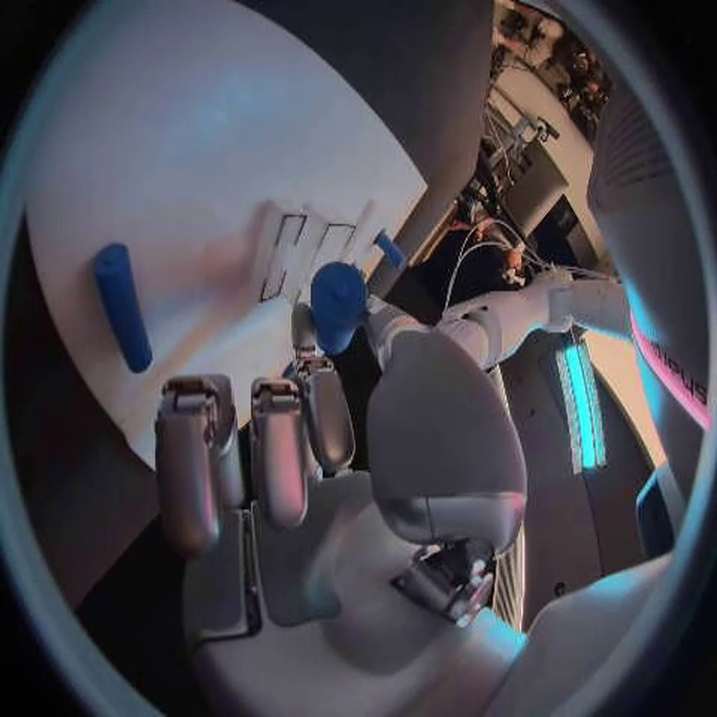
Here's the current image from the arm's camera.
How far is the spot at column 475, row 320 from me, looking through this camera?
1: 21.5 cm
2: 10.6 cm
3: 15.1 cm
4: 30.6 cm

4

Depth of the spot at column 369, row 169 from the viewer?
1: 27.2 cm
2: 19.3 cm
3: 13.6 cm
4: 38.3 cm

3

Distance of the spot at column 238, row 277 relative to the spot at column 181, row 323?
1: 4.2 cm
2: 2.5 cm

1

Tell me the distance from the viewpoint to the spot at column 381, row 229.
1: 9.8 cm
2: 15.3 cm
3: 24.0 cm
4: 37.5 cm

3

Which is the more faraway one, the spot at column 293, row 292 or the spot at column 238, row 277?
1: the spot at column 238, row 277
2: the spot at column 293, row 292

2

